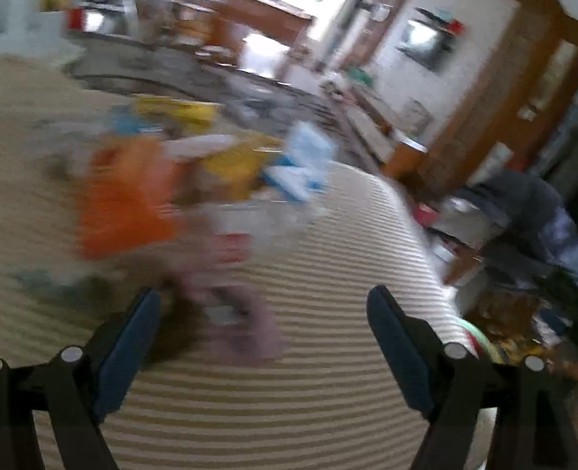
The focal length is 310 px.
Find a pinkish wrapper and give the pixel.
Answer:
[237, 319]

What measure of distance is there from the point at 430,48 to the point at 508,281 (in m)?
3.028

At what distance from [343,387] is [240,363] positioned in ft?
0.315

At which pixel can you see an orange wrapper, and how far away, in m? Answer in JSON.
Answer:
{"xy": [123, 204], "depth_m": 0.170}

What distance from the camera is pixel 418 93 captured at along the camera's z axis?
280.6cm

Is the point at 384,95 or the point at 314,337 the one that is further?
the point at 384,95

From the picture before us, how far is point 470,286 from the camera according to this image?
2.559 ft

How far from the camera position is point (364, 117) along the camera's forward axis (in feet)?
9.862

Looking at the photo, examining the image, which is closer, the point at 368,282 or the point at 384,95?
the point at 368,282

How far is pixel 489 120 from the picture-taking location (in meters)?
1.984

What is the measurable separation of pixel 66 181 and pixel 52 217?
4.9cm

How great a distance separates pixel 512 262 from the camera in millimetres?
615

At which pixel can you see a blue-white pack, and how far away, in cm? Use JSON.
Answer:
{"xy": [302, 164], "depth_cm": 28.5}

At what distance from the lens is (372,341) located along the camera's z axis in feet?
0.989

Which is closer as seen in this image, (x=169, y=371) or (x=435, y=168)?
(x=169, y=371)

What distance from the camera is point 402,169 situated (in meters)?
2.699

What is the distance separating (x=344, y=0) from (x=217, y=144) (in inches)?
207.00

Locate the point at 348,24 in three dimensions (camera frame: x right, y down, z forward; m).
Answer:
(1.031, -3.327, 4.024)

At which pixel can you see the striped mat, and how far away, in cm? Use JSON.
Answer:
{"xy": [247, 434], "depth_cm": 18.7}

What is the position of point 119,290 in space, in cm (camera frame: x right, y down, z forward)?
(-13.1, 4.6, 21.1)

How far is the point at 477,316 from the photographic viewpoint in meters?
0.706
